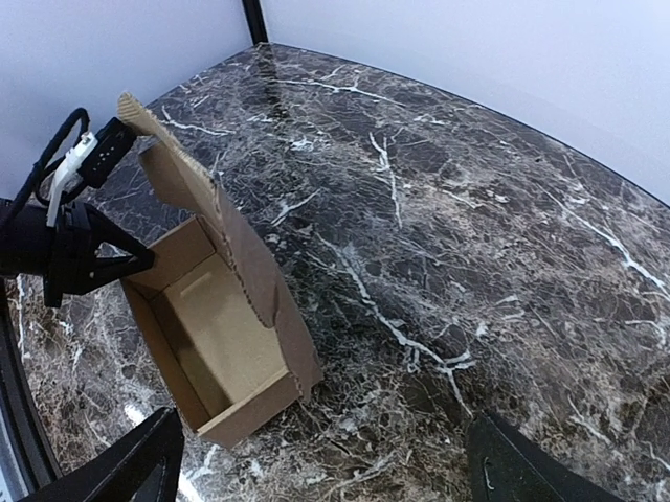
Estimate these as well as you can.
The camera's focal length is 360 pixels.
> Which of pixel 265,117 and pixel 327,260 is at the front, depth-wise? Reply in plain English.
That would be pixel 327,260.
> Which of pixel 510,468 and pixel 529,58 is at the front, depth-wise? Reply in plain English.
That would be pixel 510,468.
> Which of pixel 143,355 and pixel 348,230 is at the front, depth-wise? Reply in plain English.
That would be pixel 143,355.
